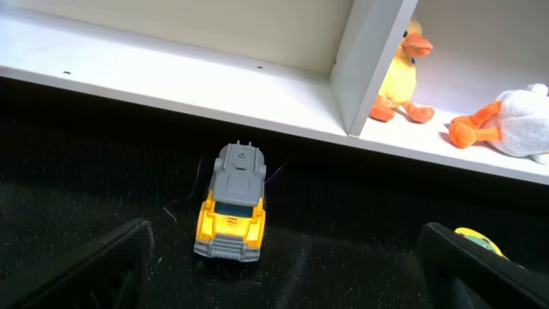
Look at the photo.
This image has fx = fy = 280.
The lateral correction needed for the probable toy @ (232, 218) is to the left.
For alignment with the plush duck @ (397, 88), the direction of travel is right.
Along where the gripper points, the separation between its tips and the probable toy @ (232, 218) is 11.4 cm.
In this image, the depth of the plush duck @ (397, 88) is roughly 35.8 cm.
